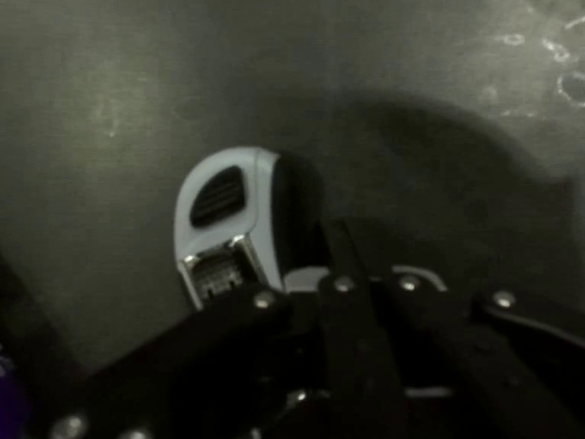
the spot at pixel (403, 253) distance from viewpoint: 17.5 cm
the spot at pixel (356, 54) camera distance: 16.9 cm
viewer distance to the spot at pixel (201, 6): 17.5 cm
